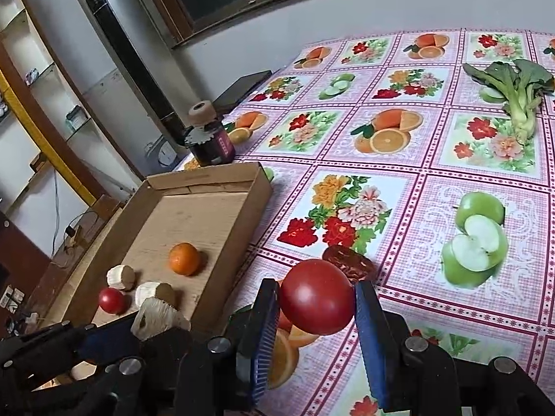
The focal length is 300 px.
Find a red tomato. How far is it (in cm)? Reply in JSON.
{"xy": [316, 294], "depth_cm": 11.1}
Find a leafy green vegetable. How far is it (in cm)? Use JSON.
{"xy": [526, 84], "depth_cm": 27.5}
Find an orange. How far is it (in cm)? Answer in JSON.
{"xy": [185, 258], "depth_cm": 26.7}
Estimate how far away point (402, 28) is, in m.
1.09
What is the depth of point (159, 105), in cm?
167.0
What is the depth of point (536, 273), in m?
0.17
